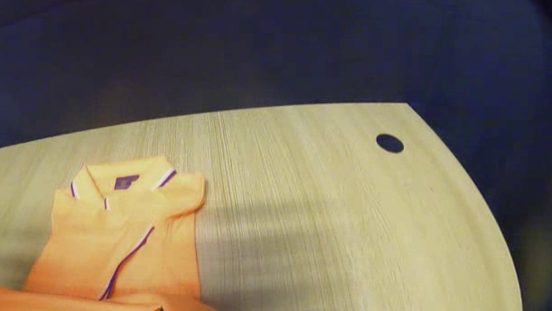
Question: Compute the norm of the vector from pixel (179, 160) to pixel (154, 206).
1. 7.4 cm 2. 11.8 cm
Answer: 2.

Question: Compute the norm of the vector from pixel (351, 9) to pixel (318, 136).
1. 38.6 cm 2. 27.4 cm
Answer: 2.

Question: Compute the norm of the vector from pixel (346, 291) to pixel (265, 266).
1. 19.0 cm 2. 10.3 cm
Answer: 2.

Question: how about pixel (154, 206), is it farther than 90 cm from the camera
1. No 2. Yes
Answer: 1.

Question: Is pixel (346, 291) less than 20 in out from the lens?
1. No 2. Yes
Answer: 2.

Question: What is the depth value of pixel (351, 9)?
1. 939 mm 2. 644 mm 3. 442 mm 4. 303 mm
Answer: 3.

